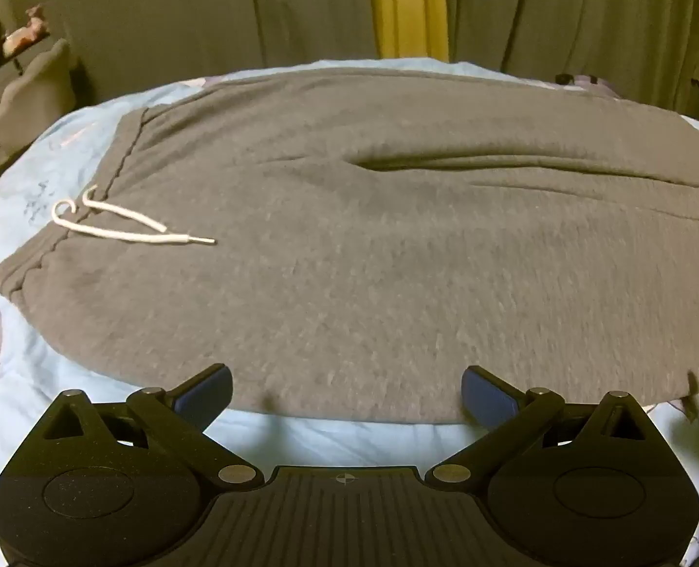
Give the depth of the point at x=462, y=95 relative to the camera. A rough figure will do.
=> Somewhere near 39 cm.
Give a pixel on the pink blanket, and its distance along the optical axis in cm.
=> I don't see any pink blanket in this image.
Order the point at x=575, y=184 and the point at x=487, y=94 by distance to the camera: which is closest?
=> The point at x=575, y=184, by the look of it.
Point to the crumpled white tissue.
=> This photo doesn't show any crumpled white tissue.
